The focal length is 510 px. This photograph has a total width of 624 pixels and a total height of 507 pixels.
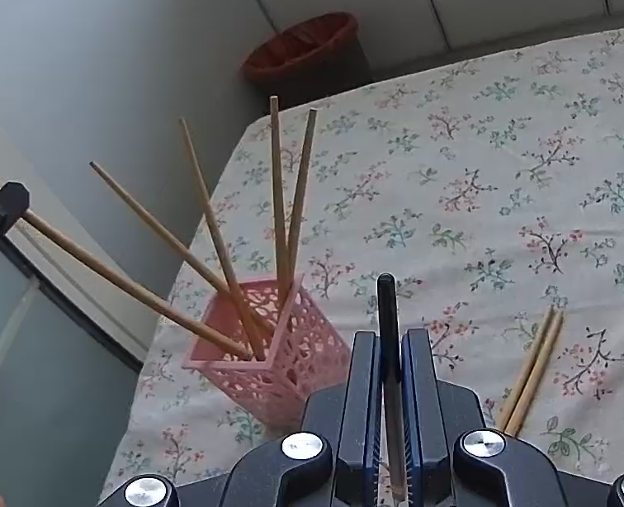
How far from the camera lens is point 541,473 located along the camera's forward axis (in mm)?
69

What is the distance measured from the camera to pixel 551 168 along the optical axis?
42.1 centimetres

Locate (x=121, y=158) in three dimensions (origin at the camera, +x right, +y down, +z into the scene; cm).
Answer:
(-30.5, -14.4, 75.9)

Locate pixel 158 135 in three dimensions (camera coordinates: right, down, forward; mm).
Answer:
(-268, -198, 836)

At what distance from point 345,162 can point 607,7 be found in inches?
33.28

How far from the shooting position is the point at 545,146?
1.452ft

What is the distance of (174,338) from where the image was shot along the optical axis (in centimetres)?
52.1

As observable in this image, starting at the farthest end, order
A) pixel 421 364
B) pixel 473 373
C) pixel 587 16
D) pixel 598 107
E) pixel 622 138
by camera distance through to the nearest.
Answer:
1. pixel 587 16
2. pixel 598 107
3. pixel 622 138
4. pixel 473 373
5. pixel 421 364

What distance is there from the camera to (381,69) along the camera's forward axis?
121.0cm

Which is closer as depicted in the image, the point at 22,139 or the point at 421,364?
the point at 421,364

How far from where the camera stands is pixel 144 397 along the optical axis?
1.573 ft

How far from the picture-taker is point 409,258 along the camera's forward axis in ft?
1.44

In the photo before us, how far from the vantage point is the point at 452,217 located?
0.45m

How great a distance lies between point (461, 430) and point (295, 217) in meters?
0.24

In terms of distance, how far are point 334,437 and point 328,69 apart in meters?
0.94

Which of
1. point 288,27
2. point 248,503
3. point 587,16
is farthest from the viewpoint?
point 288,27

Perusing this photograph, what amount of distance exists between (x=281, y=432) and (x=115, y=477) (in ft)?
0.60

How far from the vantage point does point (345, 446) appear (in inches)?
3.29

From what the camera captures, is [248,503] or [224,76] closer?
[248,503]

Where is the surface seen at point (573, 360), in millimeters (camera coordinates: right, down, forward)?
(172, 75, 305)

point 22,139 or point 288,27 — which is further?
point 288,27

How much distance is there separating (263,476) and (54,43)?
0.76 meters

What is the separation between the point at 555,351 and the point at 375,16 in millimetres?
1005
